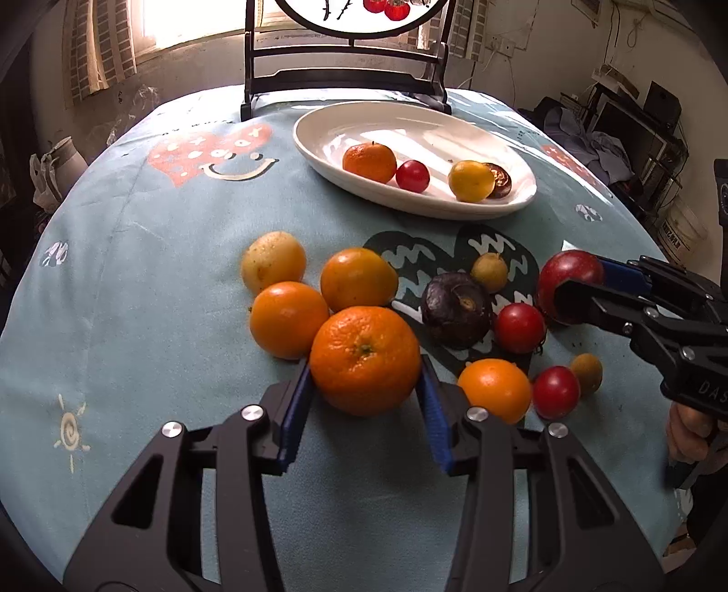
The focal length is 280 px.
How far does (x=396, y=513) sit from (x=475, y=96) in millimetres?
814

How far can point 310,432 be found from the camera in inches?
4.54

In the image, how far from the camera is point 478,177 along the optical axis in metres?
0.204

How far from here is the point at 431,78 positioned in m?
0.419

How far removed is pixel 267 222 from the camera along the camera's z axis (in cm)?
19.3

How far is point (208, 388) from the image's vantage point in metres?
0.119

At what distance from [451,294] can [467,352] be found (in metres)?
0.036

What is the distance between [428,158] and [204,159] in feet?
0.797

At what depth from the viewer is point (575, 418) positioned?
124 mm

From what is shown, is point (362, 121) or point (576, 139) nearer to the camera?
point (362, 121)

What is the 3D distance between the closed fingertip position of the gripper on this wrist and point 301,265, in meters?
0.061

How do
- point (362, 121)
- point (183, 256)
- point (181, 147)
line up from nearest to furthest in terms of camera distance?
1. point (183, 256)
2. point (181, 147)
3. point (362, 121)

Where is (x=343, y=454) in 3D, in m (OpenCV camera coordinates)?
(-0.009, 0.075, 0.111)

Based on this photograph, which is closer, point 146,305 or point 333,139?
point 146,305

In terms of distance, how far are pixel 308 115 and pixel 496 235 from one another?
0.232 m

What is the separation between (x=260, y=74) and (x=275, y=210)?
96.5 centimetres

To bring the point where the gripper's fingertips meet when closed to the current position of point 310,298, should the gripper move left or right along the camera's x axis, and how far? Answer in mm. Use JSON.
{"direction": "left", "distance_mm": 25}

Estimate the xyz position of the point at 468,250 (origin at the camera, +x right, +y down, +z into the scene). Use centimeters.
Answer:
(8.0, -2.9, 20.1)

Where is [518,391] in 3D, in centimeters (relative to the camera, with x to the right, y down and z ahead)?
(6.8, 4.5, 10.4)

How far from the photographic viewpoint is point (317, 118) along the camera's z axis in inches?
10.79

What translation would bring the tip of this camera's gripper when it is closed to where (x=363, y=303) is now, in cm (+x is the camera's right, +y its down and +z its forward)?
(0.0, -2.7, 0.9)

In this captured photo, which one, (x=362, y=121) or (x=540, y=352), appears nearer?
(x=540, y=352)

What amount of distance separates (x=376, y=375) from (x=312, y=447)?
53 mm

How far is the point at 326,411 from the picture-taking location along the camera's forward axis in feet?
0.402

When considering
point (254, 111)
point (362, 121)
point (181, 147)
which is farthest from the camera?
point (254, 111)

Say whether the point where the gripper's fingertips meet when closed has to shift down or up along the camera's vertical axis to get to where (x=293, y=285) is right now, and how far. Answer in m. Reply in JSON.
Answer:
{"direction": "up", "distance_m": 0.036}

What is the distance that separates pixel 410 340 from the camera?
10.7 cm
